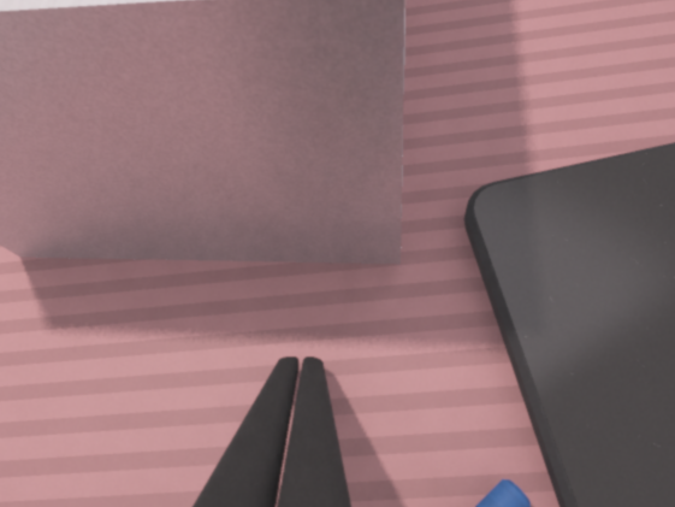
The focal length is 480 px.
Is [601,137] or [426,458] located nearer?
[426,458]

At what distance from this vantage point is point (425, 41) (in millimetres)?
179

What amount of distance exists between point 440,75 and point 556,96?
0.039 m

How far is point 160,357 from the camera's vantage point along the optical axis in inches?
5.43

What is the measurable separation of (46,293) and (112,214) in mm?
47

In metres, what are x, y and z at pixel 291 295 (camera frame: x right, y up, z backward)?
(-0.014, -0.012, -0.141)

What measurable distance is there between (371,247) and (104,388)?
8.6 centimetres

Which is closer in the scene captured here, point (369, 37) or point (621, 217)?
point (369, 37)

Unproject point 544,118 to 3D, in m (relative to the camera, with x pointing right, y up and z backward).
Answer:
(0.067, 0.044, -0.158)

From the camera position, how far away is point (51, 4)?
70 millimetres

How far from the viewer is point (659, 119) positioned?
0.502 feet

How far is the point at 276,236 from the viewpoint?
13.1 cm

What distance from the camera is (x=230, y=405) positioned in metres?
0.130

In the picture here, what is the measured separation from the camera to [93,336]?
143 millimetres

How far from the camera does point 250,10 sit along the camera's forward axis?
0.068 metres

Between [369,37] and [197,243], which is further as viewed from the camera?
[197,243]

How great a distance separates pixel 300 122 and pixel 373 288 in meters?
0.064

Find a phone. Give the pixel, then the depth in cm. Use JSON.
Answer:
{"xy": [615, 337], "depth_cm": 11.8}
